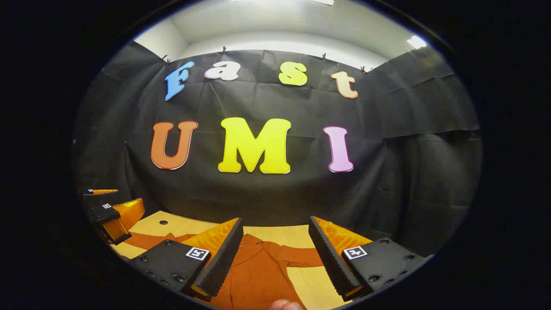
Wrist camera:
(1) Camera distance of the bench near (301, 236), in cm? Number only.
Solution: 61.2
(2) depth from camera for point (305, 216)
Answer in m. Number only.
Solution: 0.760
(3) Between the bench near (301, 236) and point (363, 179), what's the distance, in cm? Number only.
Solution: 59.3
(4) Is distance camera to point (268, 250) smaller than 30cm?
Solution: No
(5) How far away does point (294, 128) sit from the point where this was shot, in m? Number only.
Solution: 0.756
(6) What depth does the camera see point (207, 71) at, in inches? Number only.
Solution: 25.4
